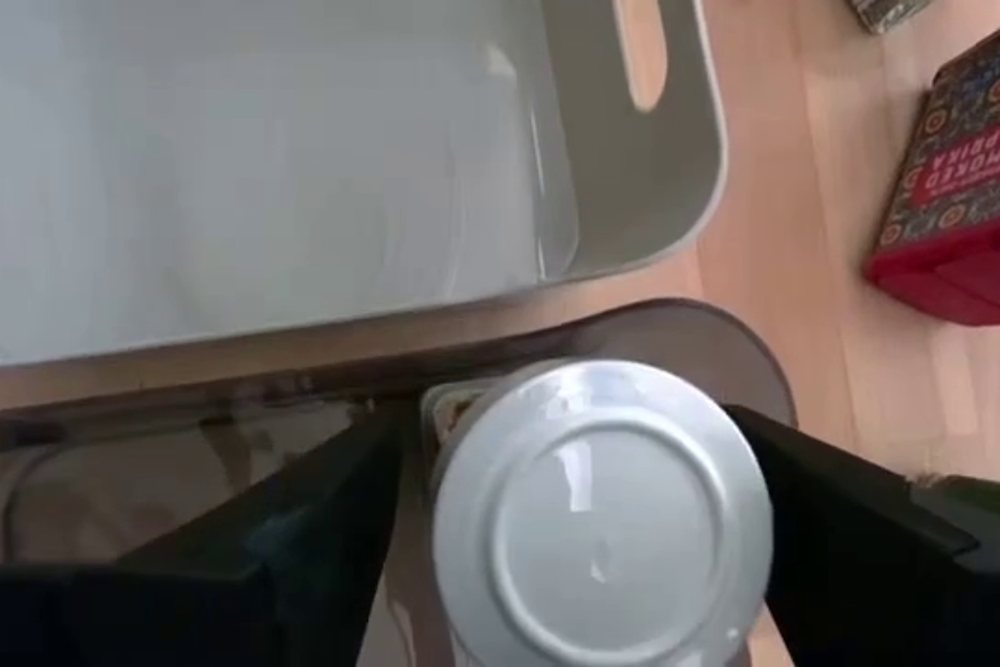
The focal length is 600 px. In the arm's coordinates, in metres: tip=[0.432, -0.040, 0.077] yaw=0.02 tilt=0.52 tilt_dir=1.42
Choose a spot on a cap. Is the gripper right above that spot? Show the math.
Cap: at (599, 512)
Where the gripper would land: (559, 432)
Gap right in the image: about -0.001 m
Gap up in the image: about -0.009 m
Image right, in the arm's axes = (cos(yaw), sin(yaw)) = (cos(0.02), sin(0.02)) = (1.000, 0.020)
Image up, in the arm's axes = (-sin(yaw), cos(yaw)) = (-0.020, 1.000)
Move = gap right * image right + gap up * image up = -0.001 * (1.000, 0.020) + (-0.009) * (-0.020, 1.000) = (-0.001, -0.009) m
New position = tip + move = (0.432, -0.040) + (-0.001, -0.009) = (0.431, -0.049) m
Distance to move = sqrt((-0.001)^2 + (-0.009)^2) = 0.009 m
Lined up (within 0.02 m)? 0.009 < 0.02, so yes
